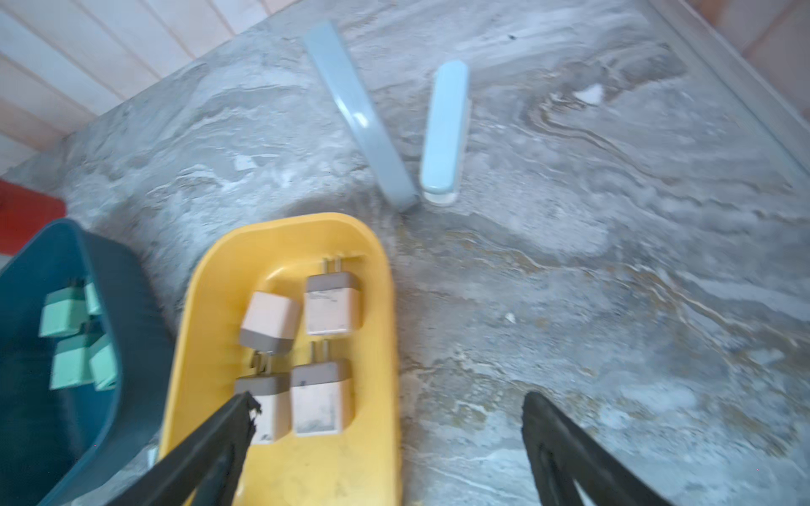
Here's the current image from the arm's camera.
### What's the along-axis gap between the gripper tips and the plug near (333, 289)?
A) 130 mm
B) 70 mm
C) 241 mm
A

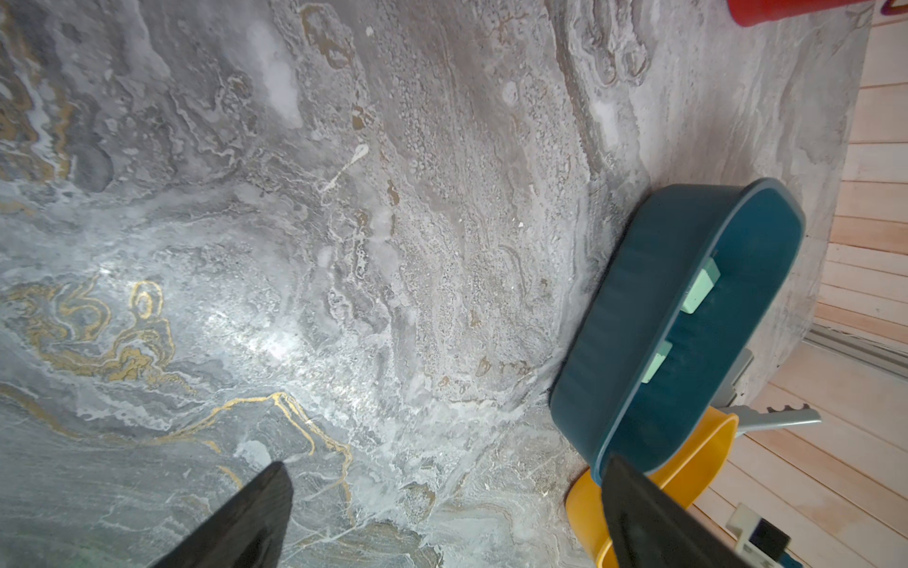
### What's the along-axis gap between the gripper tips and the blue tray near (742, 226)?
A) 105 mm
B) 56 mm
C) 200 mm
C

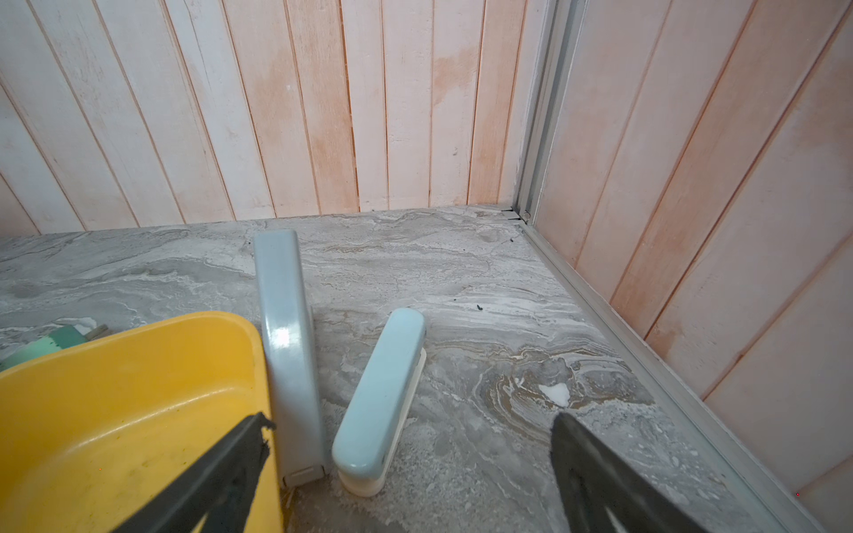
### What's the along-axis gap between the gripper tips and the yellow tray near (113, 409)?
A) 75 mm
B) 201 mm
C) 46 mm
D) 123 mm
A

